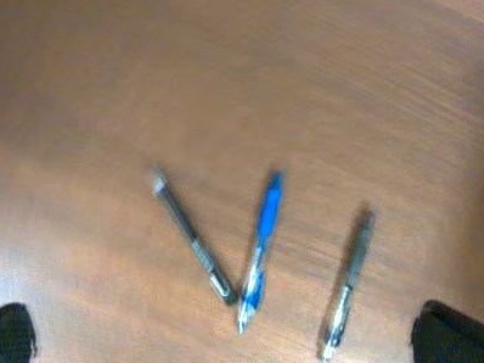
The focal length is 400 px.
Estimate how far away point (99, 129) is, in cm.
35.0
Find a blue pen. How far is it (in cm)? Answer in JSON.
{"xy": [254, 284], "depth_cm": 34.9}
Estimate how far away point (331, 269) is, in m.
0.354
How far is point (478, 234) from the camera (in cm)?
35.8
